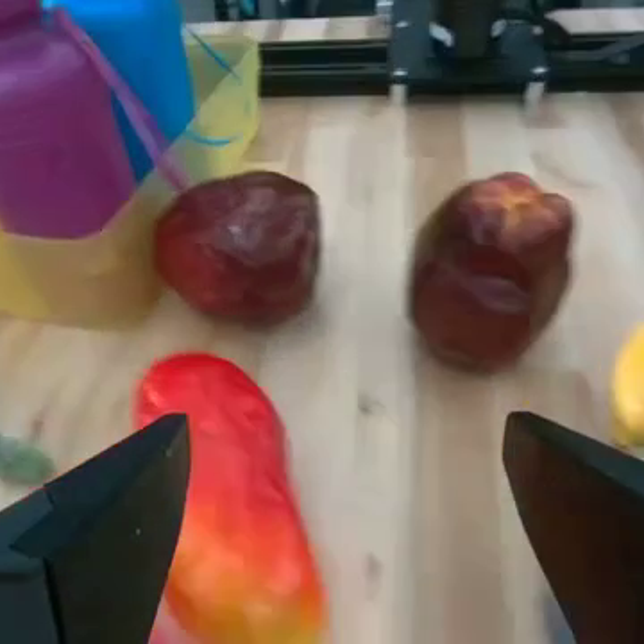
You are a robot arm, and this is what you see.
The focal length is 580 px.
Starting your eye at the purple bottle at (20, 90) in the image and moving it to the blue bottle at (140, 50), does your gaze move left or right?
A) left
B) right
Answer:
B) right
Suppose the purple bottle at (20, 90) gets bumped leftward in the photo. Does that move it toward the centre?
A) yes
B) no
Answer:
B) no
